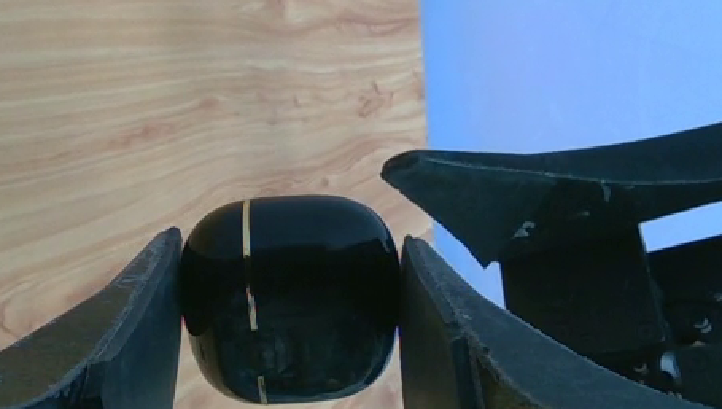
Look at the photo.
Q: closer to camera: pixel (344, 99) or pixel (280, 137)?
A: Pixel (280, 137)
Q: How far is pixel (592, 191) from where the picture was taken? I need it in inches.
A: 8.2 in
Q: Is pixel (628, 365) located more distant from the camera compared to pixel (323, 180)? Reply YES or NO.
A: NO
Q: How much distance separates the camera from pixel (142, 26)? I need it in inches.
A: 15.2 in
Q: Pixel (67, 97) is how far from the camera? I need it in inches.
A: 13.4 in
